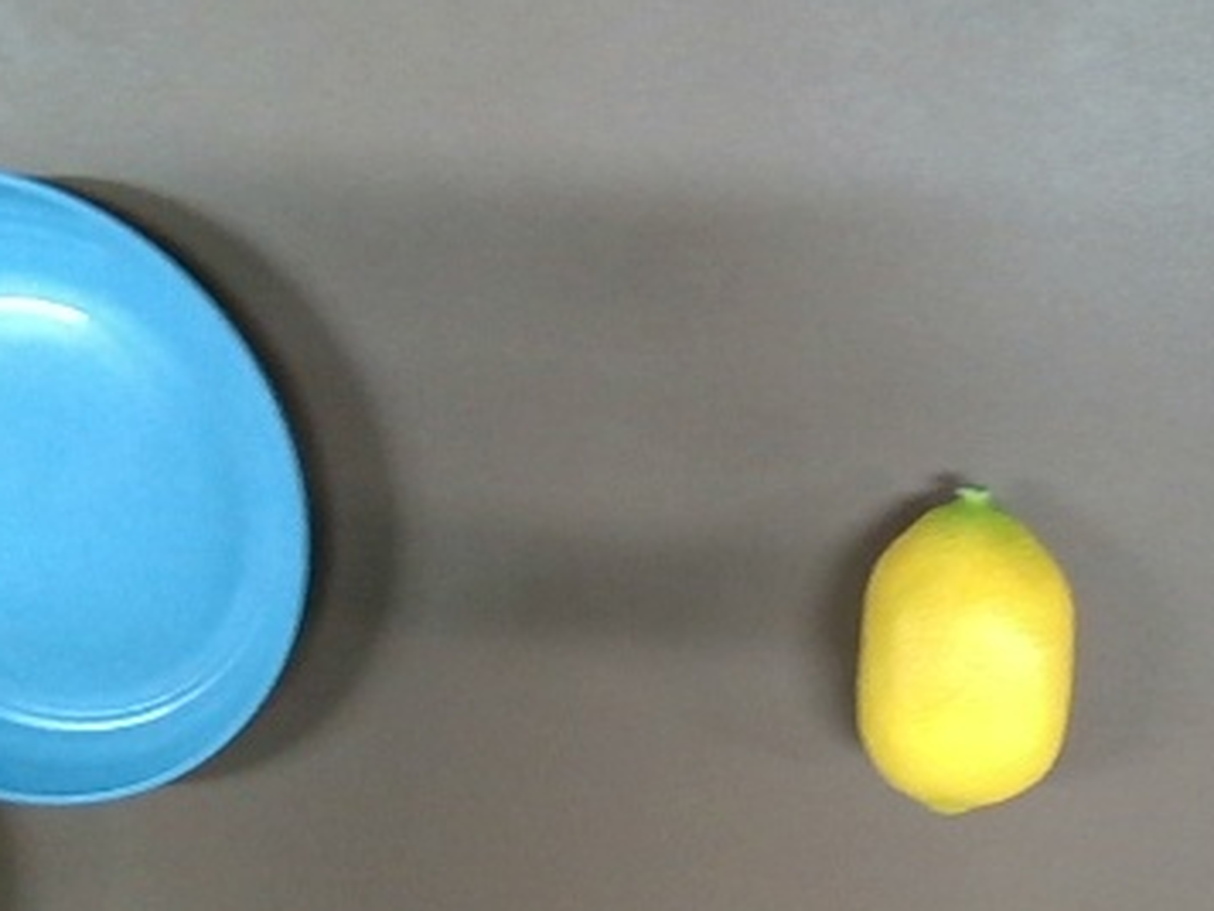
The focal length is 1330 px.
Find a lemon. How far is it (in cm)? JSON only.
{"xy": [970, 602], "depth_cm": 34.1}
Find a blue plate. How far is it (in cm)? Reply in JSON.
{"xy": [1, 499], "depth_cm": 41.1}
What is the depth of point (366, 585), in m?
0.42
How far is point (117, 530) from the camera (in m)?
0.41
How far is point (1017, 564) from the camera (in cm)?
34.7
